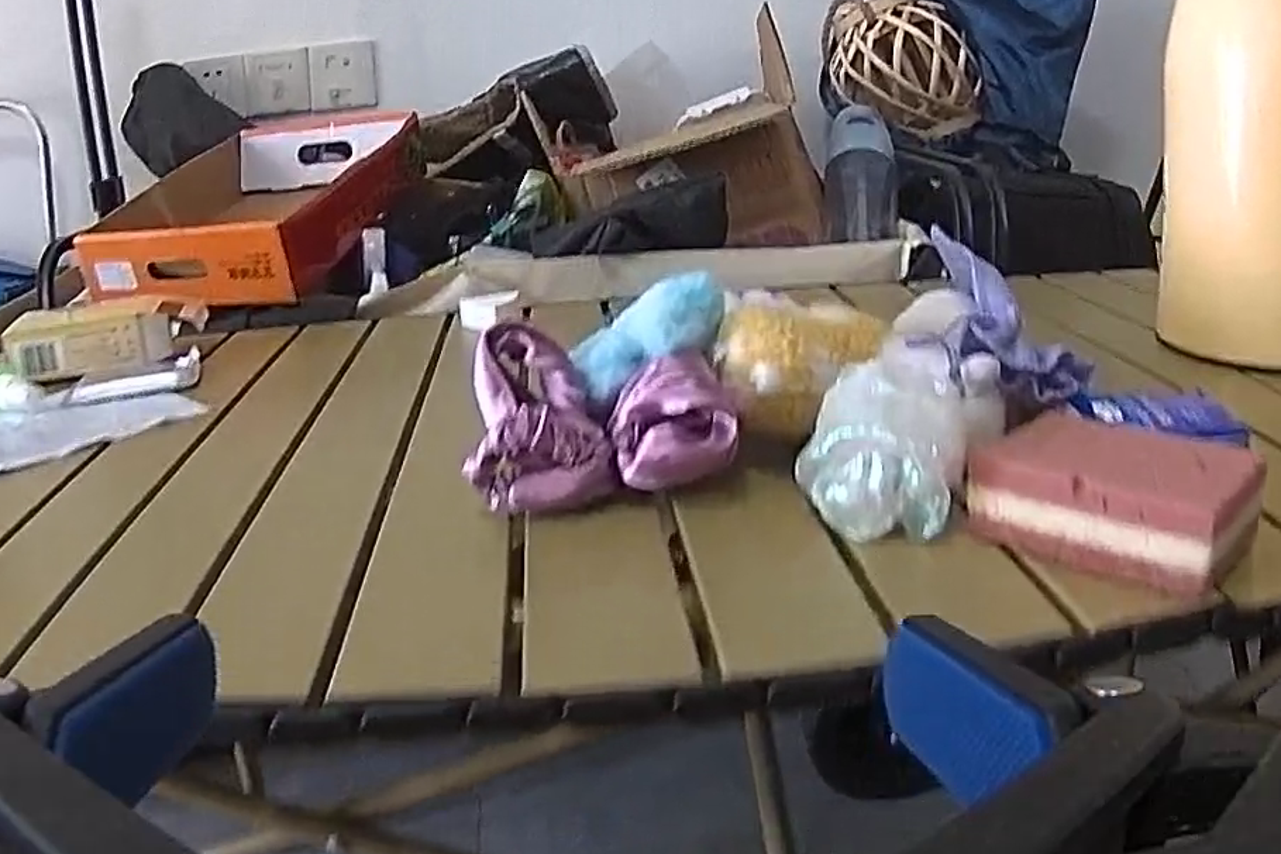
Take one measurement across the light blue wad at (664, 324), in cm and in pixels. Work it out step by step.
True size ≈ 7.6 cm
Edge pixels: (578, 376), (721, 291)
Size in the image = sqrt((721 - 578)^2 + (376 - 291)^2) = 166 px
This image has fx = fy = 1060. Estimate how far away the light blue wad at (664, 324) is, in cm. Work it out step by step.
Distance = focal length * true size / size in the image = 1060 * 7.6 / 166 = 48.5 cm
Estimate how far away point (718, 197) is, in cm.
89.4
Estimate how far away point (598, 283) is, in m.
0.86
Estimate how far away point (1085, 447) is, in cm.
35.9
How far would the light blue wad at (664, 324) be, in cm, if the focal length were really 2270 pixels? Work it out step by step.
Distance = focal length * true size / size in the image = 2270 * 7.6 / 166 = 103.9 cm
